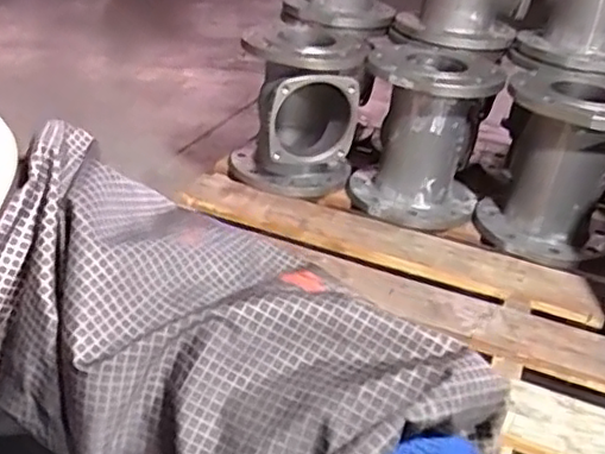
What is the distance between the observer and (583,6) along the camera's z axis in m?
1.136

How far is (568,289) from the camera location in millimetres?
1058

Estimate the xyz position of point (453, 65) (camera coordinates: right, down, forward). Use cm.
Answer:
(23.2, -24.8, 111.9)

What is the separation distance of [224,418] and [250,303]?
38 mm

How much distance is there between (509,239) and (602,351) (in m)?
0.247

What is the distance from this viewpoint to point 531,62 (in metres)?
1.201

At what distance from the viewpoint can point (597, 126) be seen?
99.5 centimetres

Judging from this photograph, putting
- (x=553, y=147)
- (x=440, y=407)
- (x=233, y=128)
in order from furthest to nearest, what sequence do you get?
(x=233, y=128), (x=553, y=147), (x=440, y=407)

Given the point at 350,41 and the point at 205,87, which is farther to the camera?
the point at 205,87

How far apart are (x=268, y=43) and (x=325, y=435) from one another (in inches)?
38.60

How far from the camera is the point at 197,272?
0.281m

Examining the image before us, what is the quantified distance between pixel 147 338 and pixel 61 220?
0.208 ft

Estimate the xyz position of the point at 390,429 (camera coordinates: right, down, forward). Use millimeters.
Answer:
(24, 56, 203)

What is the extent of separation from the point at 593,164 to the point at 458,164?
24.0 cm

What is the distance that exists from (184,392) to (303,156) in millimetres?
961

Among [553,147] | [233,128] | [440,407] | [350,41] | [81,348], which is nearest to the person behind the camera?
[440,407]

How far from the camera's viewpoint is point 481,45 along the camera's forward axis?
1.205 metres

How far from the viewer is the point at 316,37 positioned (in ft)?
4.017

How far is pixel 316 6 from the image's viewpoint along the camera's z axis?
1274mm

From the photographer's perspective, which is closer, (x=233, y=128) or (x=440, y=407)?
(x=440, y=407)

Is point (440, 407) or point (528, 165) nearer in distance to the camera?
point (440, 407)

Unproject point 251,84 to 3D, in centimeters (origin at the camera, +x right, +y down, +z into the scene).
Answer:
(-14.2, -39.5, 198.9)

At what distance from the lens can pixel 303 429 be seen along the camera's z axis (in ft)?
0.732
